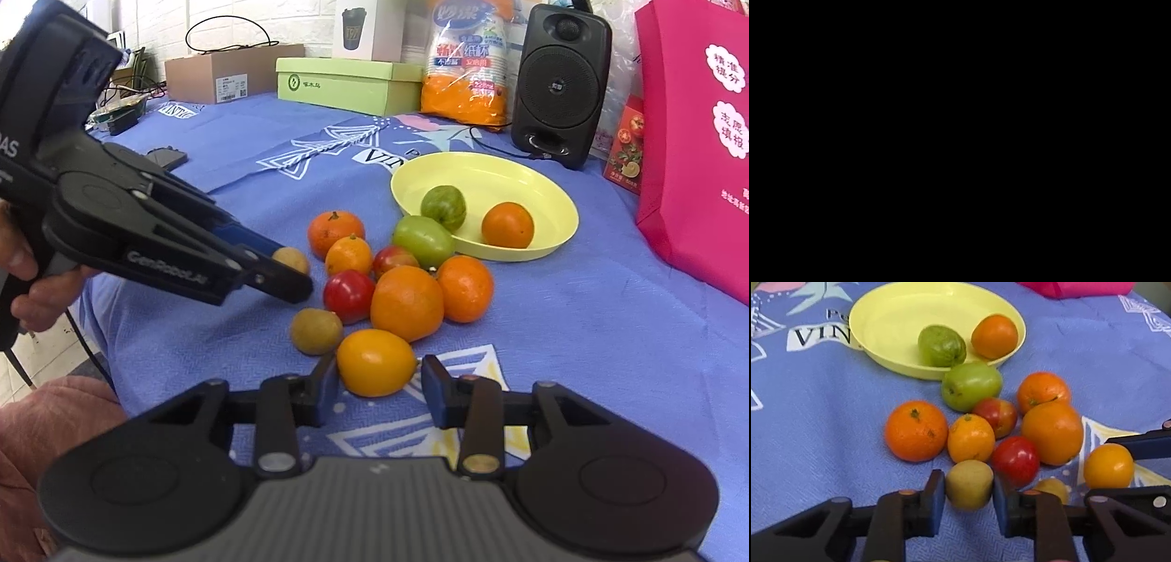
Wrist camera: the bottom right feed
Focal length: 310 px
A string stretched from the green fruit @ (942, 346) to the small brown kiwi @ (969, 489) would measure 144 mm.
The breadth of the green fruit @ (942, 346) is about 41 mm.
The range from the camera to the yellow plate @ (891, 316) is 324 mm.
